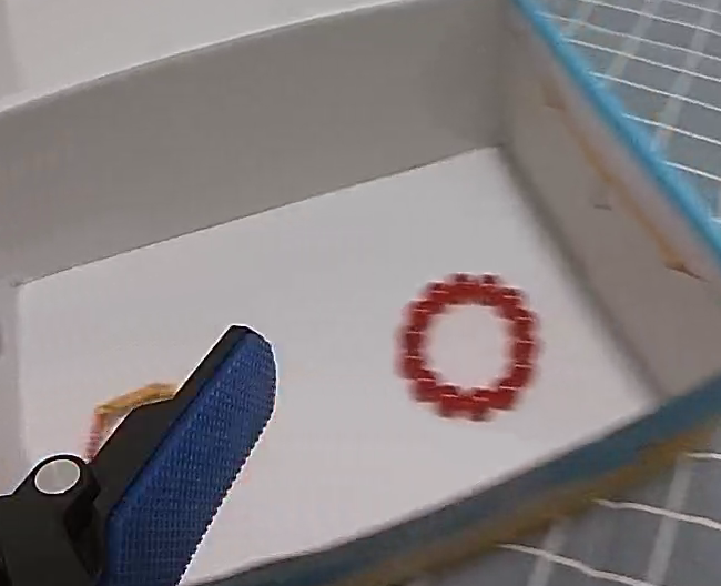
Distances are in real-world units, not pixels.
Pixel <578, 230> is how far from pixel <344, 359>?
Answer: Straight line: 13.9 cm.
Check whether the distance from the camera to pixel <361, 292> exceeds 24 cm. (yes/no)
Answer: Yes
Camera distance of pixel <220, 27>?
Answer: That's 51.3 cm.
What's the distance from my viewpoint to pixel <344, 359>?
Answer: 34.6 cm.
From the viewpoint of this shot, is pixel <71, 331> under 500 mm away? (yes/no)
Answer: Yes
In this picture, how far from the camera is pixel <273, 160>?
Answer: Roughly 37.7 cm.
